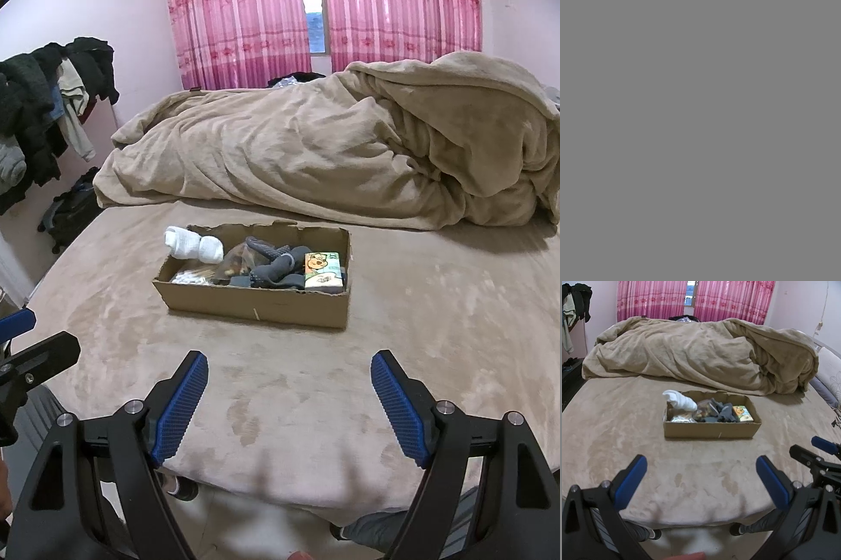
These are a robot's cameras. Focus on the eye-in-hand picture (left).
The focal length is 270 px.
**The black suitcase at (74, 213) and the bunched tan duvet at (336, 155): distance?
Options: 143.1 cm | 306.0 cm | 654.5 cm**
143.1 cm

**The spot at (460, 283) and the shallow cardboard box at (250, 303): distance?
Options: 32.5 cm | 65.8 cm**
32.5 cm

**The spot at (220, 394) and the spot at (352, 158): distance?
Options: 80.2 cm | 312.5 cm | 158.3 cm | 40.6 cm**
40.6 cm

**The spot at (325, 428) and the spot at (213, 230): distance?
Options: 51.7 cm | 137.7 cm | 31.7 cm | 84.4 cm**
31.7 cm

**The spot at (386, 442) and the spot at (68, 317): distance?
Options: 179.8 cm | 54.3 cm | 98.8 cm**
54.3 cm

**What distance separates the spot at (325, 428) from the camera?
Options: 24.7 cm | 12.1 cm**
24.7 cm

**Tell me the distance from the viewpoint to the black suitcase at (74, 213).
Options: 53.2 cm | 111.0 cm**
111.0 cm

